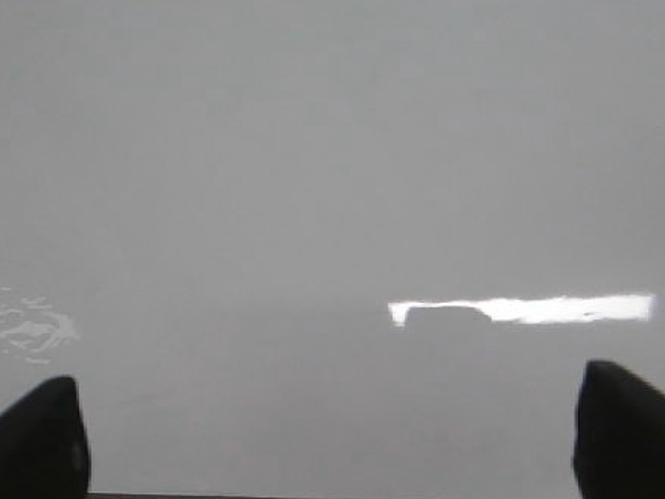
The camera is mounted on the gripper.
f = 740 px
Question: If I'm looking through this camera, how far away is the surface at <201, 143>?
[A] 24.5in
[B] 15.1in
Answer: [B]

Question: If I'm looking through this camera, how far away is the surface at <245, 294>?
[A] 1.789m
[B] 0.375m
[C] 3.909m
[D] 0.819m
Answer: [B]

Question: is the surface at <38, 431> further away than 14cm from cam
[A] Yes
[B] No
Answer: [B]

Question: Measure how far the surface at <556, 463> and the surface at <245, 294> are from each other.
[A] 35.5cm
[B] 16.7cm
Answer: [B]

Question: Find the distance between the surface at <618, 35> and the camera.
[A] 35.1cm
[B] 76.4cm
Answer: [A]

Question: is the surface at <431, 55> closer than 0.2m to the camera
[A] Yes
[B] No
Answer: [B]

